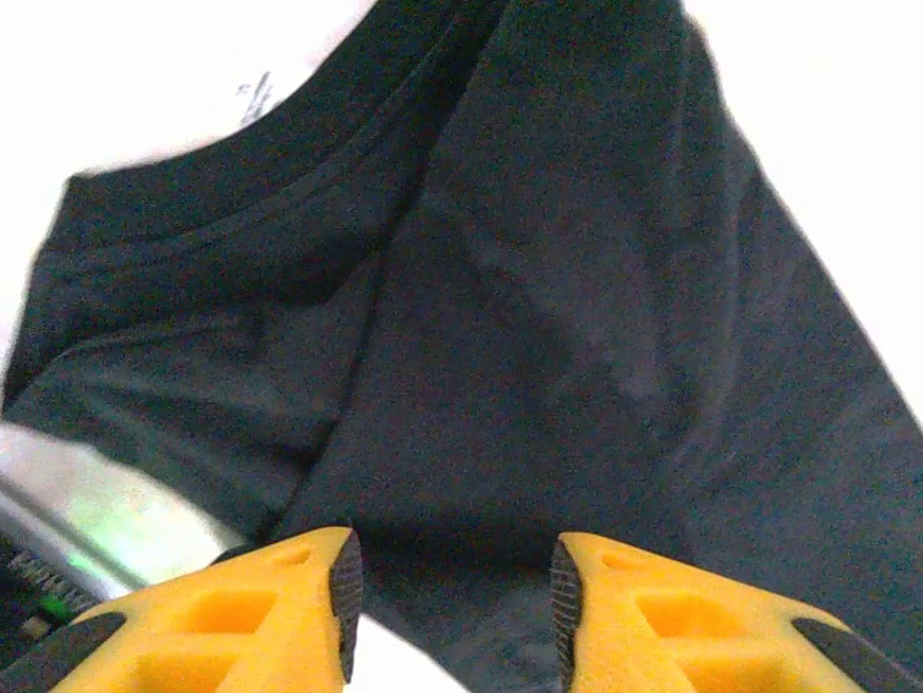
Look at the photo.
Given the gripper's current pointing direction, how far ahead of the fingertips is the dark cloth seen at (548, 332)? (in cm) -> ~10.5cm.
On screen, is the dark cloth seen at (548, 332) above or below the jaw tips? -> Above.
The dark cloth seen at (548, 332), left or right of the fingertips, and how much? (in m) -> Right: 0.031m.
